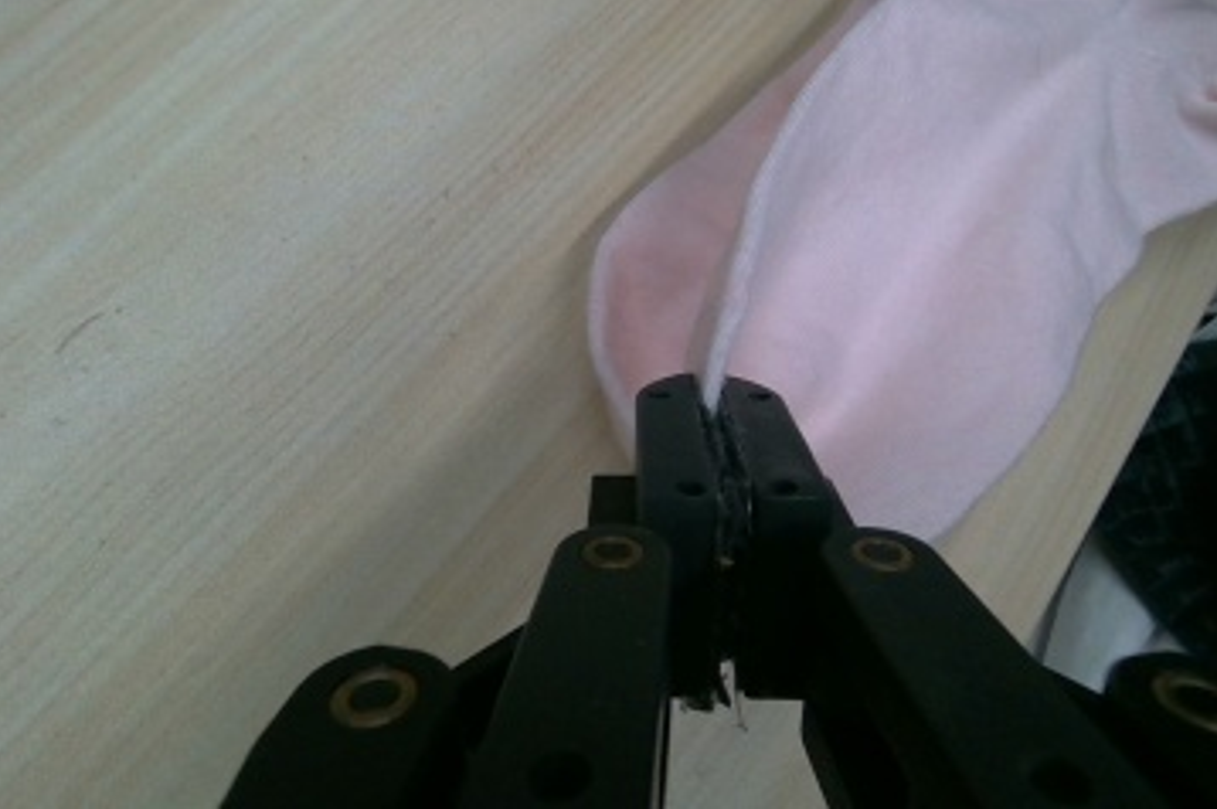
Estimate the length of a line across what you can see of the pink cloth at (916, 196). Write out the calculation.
Real size ≈ 8.6 cm
Opposite edges: (782, 76), (1080, 343)
Size in the image = √((1080 − 782)² + (343 − 76)²) = 400 px
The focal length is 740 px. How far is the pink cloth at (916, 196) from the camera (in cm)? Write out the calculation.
Depth = focal length × real size ÷ size in the image = 740 × 8.6 ÷ 400 = 15.9 cm
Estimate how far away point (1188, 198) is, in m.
0.168
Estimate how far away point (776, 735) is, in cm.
14.2
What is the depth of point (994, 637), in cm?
6.1
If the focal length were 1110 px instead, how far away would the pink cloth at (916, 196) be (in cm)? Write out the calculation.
Depth = focal length × real size ÷ size in the image = 1110 × 8.6 ÷ 400 = 23.9 cm
